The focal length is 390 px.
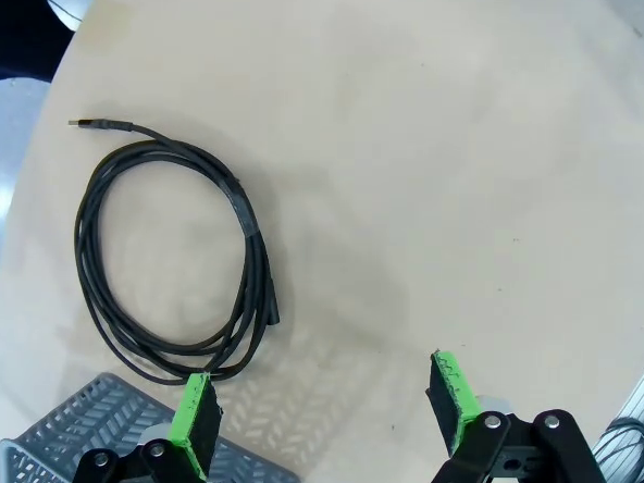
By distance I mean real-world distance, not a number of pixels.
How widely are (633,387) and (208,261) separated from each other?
40.7 cm

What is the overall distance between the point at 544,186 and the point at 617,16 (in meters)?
0.176

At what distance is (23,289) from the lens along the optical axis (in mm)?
272

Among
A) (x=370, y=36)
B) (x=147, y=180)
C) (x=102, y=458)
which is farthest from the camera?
(x=147, y=180)

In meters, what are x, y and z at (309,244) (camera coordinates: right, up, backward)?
(-0.008, -0.002, -0.261)

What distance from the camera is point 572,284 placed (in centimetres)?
26.2

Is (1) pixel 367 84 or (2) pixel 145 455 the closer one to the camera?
(2) pixel 145 455

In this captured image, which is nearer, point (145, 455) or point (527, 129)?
point (145, 455)

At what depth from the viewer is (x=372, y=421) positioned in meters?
0.285

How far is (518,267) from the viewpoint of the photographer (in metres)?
0.261

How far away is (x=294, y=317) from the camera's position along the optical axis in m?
0.270

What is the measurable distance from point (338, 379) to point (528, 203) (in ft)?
0.614

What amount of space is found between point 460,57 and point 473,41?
1.6 centimetres

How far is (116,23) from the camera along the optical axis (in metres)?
0.233

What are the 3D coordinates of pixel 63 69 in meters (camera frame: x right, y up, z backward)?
(-0.200, 0.136, -0.239)

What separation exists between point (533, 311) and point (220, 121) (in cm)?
26.4

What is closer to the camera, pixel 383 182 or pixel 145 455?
pixel 145 455

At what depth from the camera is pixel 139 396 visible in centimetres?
27.8

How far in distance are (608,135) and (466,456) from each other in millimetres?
283

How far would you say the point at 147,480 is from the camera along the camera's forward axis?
79mm

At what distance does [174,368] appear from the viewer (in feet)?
0.881

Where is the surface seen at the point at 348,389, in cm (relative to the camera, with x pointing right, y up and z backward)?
(2.0, -11.1, -28.0)

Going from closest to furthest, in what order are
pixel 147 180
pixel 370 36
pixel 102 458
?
pixel 102 458 < pixel 370 36 < pixel 147 180
